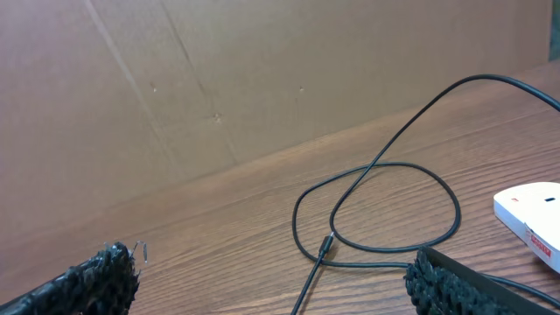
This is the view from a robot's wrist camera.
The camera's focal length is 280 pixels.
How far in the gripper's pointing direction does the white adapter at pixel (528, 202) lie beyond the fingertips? It's 15.5 centimetres.
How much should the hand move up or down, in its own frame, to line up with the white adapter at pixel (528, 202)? It's 8.0 centimetres down.
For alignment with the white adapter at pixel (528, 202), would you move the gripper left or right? The white adapter at pixel (528, 202)? right.
